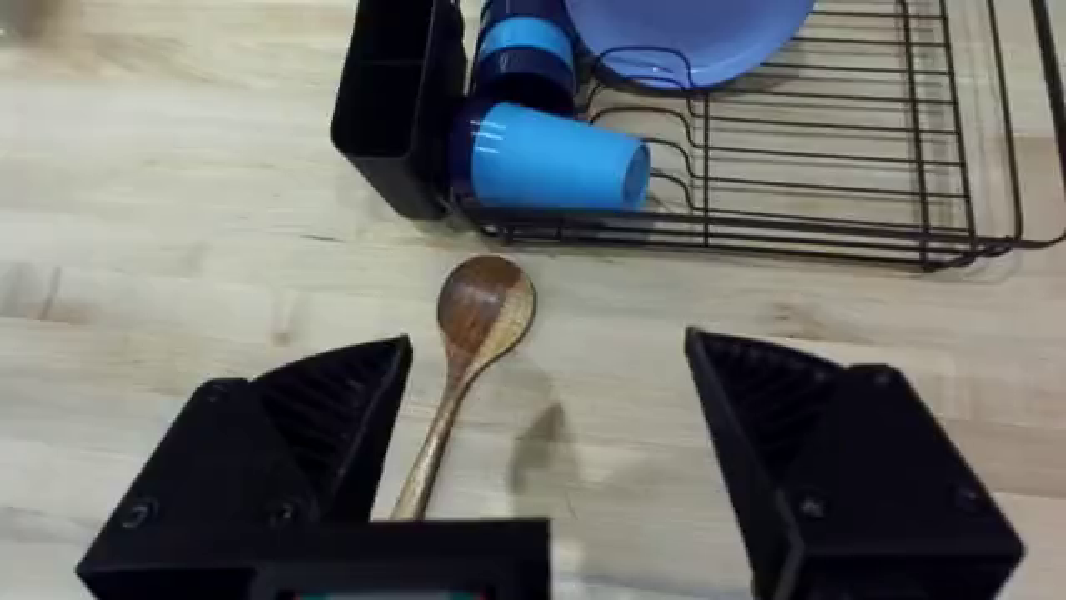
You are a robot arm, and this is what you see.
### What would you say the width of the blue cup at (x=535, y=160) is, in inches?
2.3

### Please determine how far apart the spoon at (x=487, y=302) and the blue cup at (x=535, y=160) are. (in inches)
4.5

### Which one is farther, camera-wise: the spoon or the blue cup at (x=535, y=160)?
spoon

